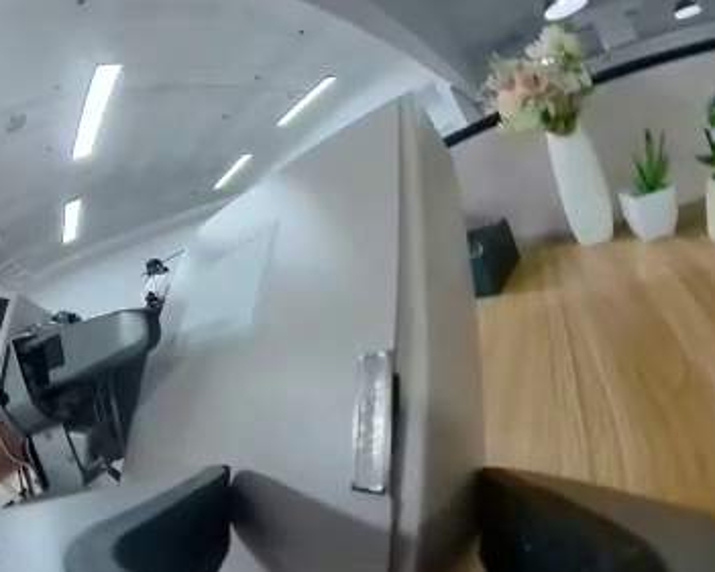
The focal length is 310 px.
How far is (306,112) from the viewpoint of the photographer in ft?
15.31

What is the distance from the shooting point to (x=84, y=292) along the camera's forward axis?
385.7cm

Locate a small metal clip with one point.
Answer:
(373,426)

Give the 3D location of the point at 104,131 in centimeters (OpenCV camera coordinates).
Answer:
(-287.5, -185.7, 276.8)

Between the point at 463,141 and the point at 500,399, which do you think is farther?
the point at 463,141

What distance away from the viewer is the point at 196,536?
2.79 inches

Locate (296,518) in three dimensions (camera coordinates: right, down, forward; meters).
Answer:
(-0.020, 0.076, 0.083)

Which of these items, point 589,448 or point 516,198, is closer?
point 589,448

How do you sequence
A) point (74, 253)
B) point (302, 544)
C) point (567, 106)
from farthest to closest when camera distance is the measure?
point (74, 253) > point (567, 106) > point (302, 544)

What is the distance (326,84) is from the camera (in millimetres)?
4101

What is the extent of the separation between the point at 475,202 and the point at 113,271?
5.56 meters

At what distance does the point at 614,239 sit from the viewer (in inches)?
16.00

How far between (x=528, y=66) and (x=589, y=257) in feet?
0.92

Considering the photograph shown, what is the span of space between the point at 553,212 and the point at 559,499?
567mm

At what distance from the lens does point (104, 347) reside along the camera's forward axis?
134 millimetres

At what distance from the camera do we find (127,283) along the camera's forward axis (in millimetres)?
4306

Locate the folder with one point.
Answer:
[294,412]

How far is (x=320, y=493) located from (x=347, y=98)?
17.344 ft

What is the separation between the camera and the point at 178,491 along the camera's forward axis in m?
0.07
